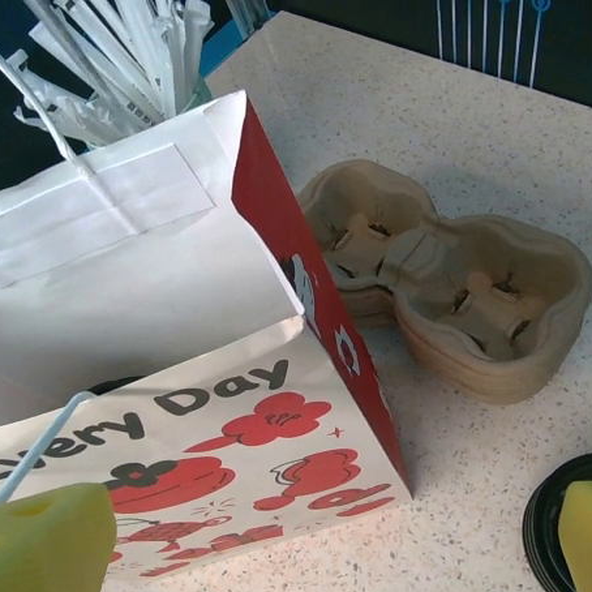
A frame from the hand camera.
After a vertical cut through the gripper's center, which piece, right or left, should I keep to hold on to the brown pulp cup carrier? Right.
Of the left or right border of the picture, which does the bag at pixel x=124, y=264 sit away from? Right.
